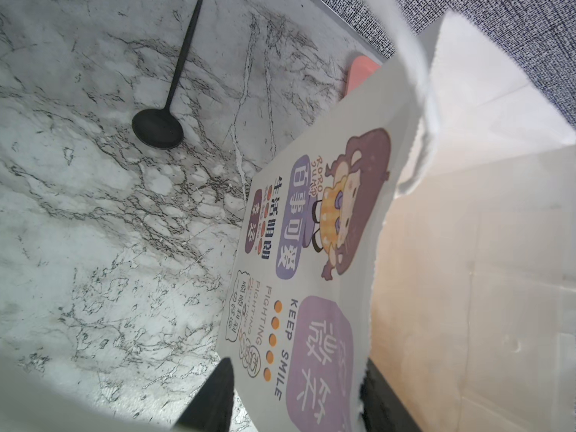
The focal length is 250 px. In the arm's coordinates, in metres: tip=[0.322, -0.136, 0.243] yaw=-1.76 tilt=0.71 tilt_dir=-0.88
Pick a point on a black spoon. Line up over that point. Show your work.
Black spoon: pixel (156, 127)
Going straight down, the gripper lands at: (193, 286)
Gap right in the image ≈ -0.042 m
Gap up in the image ≈ 0.164 m
Image right, in the arm's axes = (cos(yaw), sin(yaw)) = (cos(-1.76), sin(-1.76)) = (-0.188, -0.982)
Image up, in the arm's axes = (-sin(yaw), cos(yaw)) = (0.982, -0.188)
Move = gap right × image right + gap up × image up = -0.042 × (-0.188, -0.982) + 0.164 × (0.982, -0.188) = (0.169, 0.010) m
Goal = tip + move = (0.322, -0.136) + (0.169, 0.010) = (0.491, -0.126) m
Length of the move = √(0.169² + 0.010²) = 0.169 m
Already lined up (within 0.02 m)? 0.169 ≥ 0.02, so no
